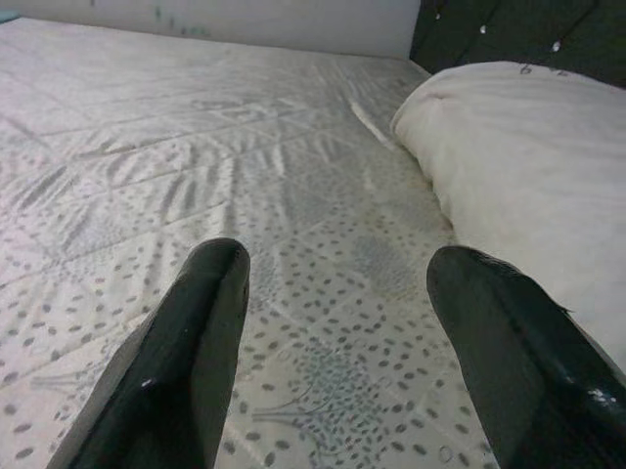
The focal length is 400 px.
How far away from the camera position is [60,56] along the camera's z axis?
3.040 ft

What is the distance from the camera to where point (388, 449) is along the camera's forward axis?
26.0 cm

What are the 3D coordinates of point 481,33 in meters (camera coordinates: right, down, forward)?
(0.405, -0.493, 0.980)

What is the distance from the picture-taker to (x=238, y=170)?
0.562m

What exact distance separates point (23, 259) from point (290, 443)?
29.3cm

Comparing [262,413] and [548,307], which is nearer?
[548,307]

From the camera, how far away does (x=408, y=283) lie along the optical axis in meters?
0.410

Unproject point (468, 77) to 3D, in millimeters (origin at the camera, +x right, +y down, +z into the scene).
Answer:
(231, -240, 612)

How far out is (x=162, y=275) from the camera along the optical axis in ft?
1.201

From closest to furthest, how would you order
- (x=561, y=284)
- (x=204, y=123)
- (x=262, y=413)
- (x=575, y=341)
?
(x=575, y=341)
(x=262, y=413)
(x=561, y=284)
(x=204, y=123)

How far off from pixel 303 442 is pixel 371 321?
0.414 ft

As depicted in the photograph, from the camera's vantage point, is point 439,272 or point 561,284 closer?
point 439,272

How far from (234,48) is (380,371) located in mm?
1181

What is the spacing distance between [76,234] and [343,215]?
0.295 metres

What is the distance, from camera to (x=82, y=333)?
0.993 feet

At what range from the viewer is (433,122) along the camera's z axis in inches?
22.68

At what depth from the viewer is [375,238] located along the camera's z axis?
0.472 metres

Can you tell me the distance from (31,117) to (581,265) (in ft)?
2.465

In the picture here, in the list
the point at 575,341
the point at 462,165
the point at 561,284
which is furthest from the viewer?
the point at 462,165

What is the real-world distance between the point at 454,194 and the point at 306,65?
83.7 cm

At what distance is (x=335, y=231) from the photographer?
47.0 centimetres

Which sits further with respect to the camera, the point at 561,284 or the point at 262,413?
the point at 561,284

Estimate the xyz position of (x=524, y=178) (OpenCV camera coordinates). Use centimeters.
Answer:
(19.9, -5.3, 38.3)
